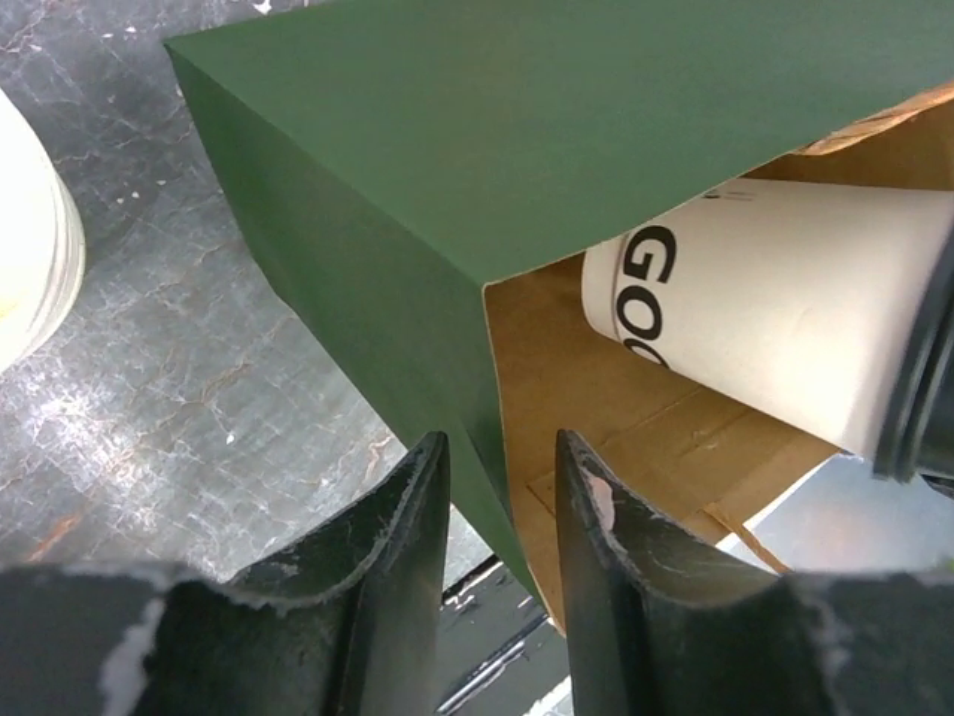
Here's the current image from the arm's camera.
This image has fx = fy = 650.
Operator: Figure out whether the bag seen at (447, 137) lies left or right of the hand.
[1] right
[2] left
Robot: [2] left
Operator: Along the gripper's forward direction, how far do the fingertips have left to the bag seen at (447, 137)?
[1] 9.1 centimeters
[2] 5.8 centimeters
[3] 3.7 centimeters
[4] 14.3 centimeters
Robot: [2] 5.8 centimeters
